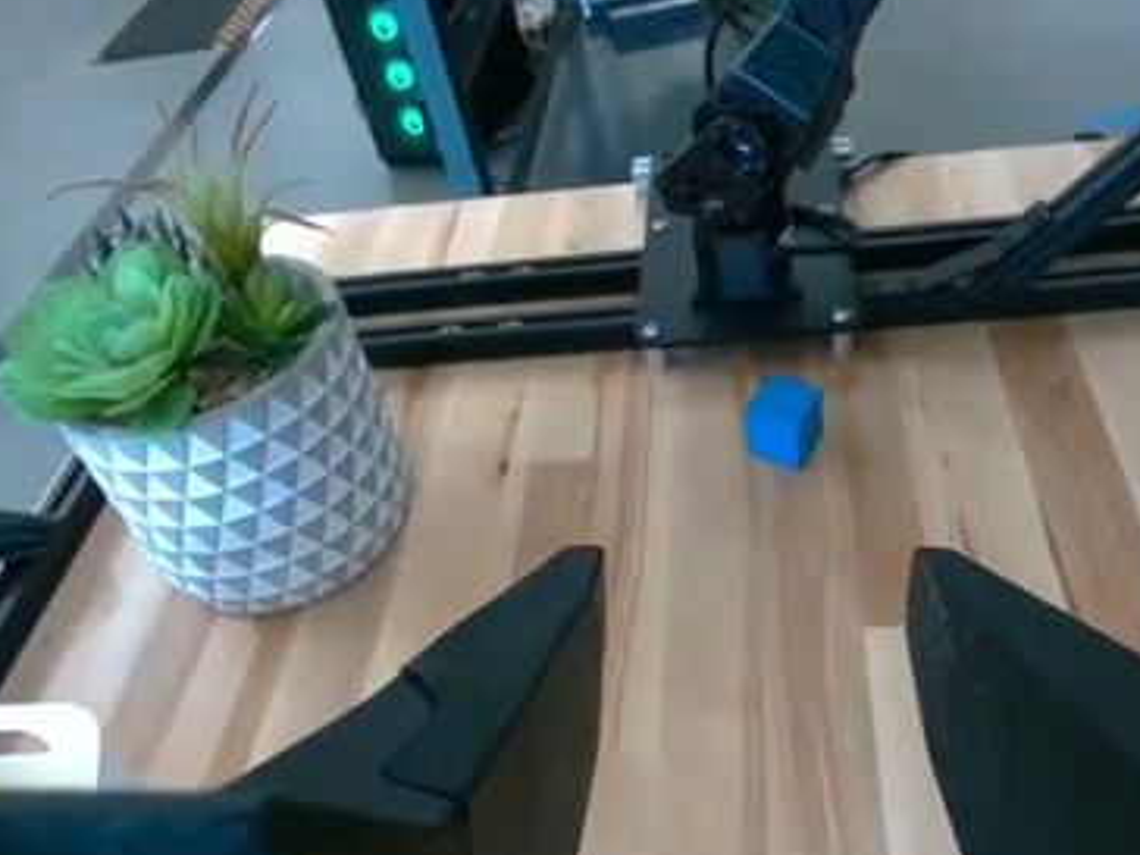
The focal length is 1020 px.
[request] What would you say the width of the blue block is?
A: 0.077 m
B: 0.155 m
C: 0.038 m
D: 0.314 m
[reply] C
[request] Estimate the camera's range to the blue block.
A: 0.880 m
B: 0.510 m
[reply] B
